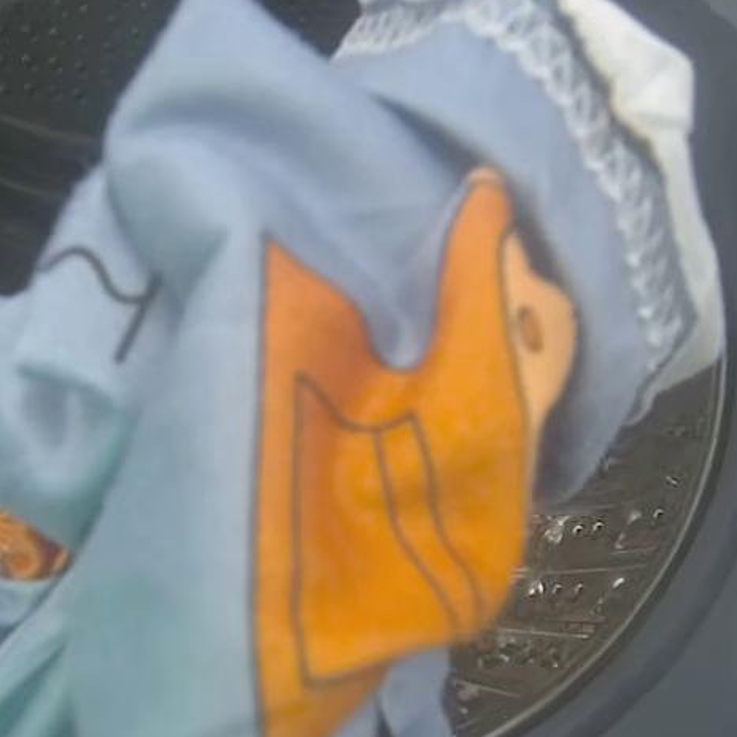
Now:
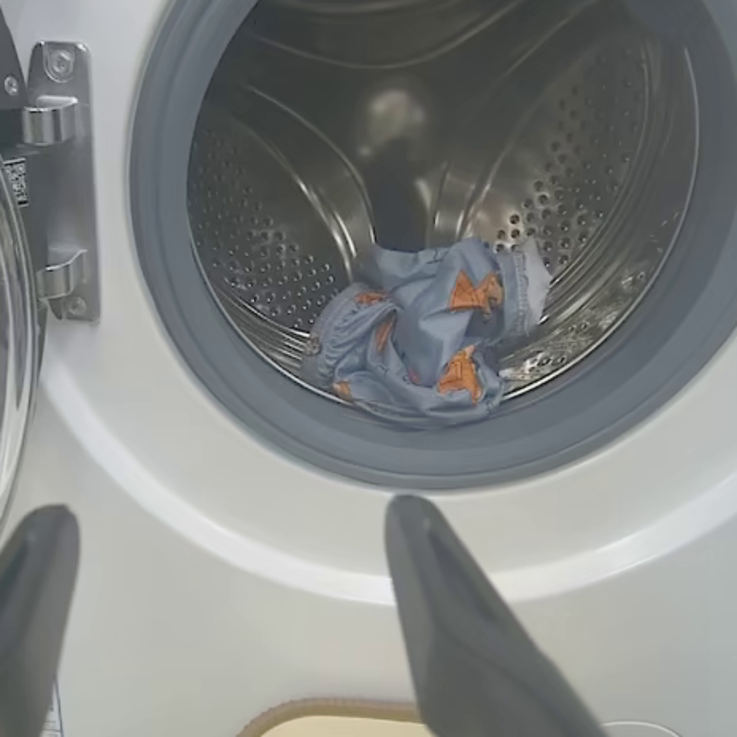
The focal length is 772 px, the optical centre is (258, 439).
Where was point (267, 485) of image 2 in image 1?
out of view
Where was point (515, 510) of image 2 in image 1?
out of view
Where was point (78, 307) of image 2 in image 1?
out of view
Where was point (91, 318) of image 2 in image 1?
out of view
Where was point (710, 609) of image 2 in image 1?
out of view
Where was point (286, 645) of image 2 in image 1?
out of view
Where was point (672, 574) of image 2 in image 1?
out of view
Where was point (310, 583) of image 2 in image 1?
out of view
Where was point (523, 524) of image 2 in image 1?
out of view
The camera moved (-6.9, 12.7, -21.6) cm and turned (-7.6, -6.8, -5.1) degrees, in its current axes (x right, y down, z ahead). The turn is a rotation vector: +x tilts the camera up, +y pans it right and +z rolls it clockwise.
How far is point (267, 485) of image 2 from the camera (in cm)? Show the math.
Match in image 1: out of view, so can't triangulate
Estimated depth: about 48.4 cm
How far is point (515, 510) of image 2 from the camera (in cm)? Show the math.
Match in image 1: out of view, so can't triangulate
Estimated depth: about 48.2 cm
